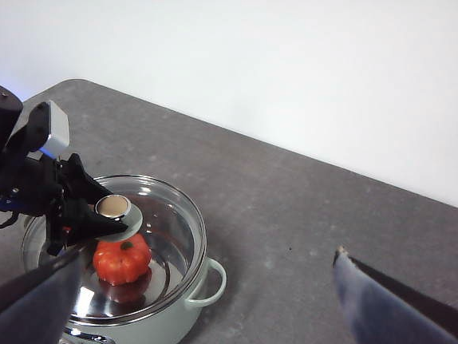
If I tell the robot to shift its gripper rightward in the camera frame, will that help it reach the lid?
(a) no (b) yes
a
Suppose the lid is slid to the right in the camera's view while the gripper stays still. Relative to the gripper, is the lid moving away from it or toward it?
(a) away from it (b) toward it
b
